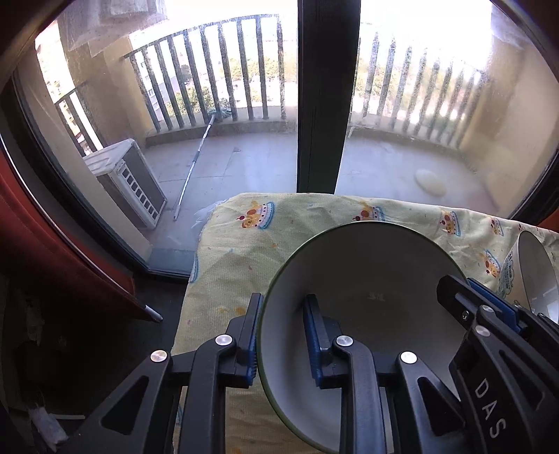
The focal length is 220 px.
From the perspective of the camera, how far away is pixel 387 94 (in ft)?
0.911

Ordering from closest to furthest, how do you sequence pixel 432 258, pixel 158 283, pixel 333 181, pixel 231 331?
1. pixel 231 331
2. pixel 432 258
3. pixel 333 181
4. pixel 158 283

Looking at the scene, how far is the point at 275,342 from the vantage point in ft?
0.287

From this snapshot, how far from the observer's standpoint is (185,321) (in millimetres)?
142

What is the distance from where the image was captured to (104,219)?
66.1 cm

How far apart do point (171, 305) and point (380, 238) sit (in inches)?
40.32

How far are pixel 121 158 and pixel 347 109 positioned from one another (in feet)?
3.572

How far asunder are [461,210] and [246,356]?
0.308 m

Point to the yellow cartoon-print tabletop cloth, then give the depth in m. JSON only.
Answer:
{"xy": [244, 251], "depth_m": 0.183}

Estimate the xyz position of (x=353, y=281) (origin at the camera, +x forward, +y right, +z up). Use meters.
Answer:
(0.122, 0.043, -0.022)

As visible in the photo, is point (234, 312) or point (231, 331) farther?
point (234, 312)

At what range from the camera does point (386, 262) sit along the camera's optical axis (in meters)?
0.118

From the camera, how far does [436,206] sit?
21.9cm

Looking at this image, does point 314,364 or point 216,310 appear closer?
point 314,364

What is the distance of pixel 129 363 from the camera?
713 millimetres

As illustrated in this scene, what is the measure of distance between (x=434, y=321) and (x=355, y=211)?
0.451 feet

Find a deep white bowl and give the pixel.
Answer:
[534, 275]

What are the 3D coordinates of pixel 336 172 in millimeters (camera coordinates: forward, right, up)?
(349, 95, 124)

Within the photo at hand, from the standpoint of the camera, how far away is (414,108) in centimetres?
29.2
